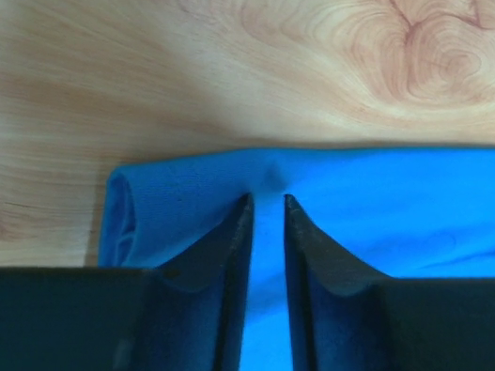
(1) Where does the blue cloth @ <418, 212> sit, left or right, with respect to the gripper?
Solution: Right.
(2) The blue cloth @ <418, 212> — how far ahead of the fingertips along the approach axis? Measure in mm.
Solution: 42 millimetres.
